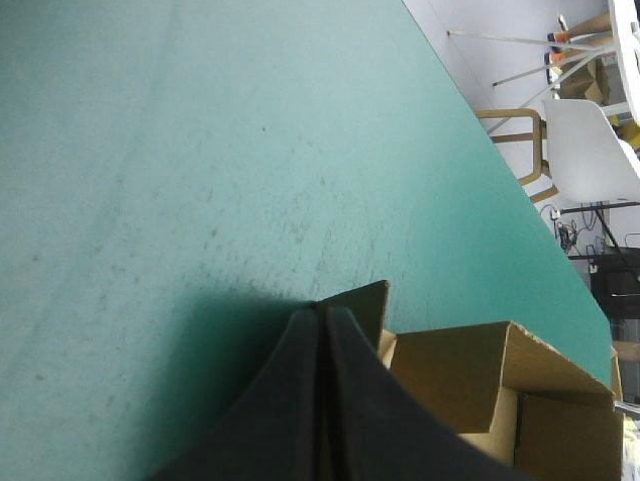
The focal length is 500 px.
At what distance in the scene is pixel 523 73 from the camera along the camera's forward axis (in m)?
3.180

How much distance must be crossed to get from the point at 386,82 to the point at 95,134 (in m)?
0.297

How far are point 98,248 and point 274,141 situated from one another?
0.146 m

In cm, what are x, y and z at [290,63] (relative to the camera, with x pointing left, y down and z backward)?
(2.2, -13.3, -36.8)

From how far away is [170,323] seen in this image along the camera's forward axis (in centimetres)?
27.3

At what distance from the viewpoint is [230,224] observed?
31.1cm

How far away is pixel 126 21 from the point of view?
0.881ft

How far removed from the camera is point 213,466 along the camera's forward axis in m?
0.063

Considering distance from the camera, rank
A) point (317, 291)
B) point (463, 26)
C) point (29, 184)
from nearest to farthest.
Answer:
point (29, 184)
point (317, 291)
point (463, 26)

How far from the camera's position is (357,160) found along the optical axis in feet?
1.385

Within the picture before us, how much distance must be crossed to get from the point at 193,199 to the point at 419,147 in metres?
0.286

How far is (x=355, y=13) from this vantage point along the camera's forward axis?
1.449 ft

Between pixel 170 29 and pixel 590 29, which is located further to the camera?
pixel 590 29

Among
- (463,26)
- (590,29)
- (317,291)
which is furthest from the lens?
(590,29)

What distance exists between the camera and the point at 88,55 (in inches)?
9.87

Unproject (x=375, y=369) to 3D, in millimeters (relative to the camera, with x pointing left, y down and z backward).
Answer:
(-10, 22, -89)

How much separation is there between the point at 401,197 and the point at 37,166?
12.44 inches

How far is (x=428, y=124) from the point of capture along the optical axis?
0.526 meters

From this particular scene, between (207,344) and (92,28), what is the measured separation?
0.592ft

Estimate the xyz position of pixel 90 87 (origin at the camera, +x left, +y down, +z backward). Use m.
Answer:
(0.116, -0.078, -0.250)

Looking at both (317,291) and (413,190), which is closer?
(317,291)

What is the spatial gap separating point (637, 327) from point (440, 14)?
132.64 inches

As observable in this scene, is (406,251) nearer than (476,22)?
Yes
